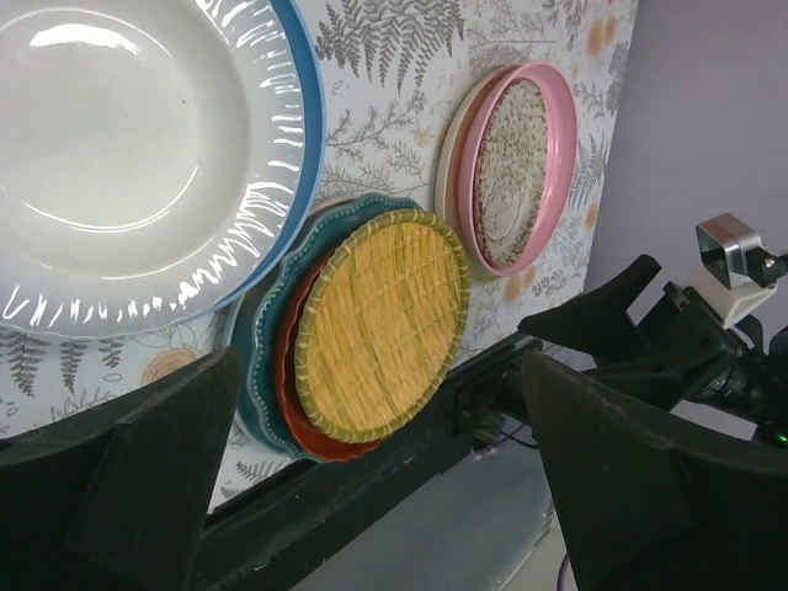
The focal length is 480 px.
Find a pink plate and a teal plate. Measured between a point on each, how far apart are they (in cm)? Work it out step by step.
Pink plate: pixel (554, 85), depth ≈ 45.5 cm
Teal plate: pixel (259, 323), depth ≈ 28.7 cm
Difference across the image ≈ 32.1 cm
Depth difference = 45.5 − 28.7 = 16.8 cm
Straight-line distance = √(difference across the image² + depth difference²) = √(32.1² + 16.8²) = 36.2 cm
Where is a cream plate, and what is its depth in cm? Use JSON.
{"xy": [152, 113], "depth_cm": 24.0}
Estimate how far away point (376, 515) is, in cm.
50.7
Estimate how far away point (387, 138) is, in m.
0.361
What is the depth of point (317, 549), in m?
0.448
